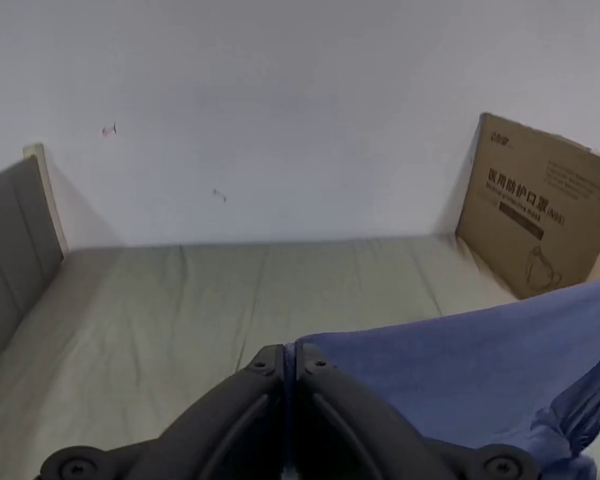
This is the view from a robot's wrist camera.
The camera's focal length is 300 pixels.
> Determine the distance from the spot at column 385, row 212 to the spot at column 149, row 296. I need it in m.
0.824 m
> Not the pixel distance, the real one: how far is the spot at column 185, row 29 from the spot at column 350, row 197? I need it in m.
0.739 m
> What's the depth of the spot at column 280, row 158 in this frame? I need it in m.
0.903 m
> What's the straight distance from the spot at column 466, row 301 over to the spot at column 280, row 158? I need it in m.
0.703 m
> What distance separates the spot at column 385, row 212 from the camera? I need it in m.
1.075 m
